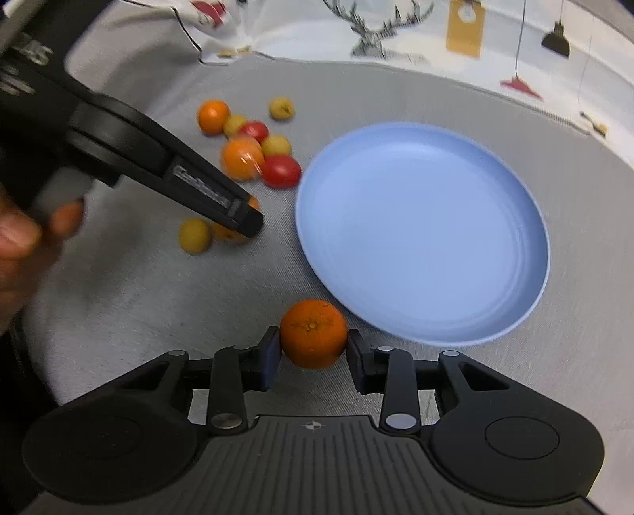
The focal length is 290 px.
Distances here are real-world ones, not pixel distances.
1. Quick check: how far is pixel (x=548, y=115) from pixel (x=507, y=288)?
Close to 321mm.
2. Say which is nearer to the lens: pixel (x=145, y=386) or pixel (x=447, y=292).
Pixel (x=145, y=386) is closer.
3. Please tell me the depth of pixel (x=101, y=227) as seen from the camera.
Looks like 248mm.
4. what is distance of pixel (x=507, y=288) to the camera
187mm or so.
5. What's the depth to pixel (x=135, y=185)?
269mm from the camera.
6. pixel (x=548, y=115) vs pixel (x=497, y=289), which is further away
Pixel (x=548, y=115) is the more distant one.
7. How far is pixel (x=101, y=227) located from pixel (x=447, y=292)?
About 324mm apart.
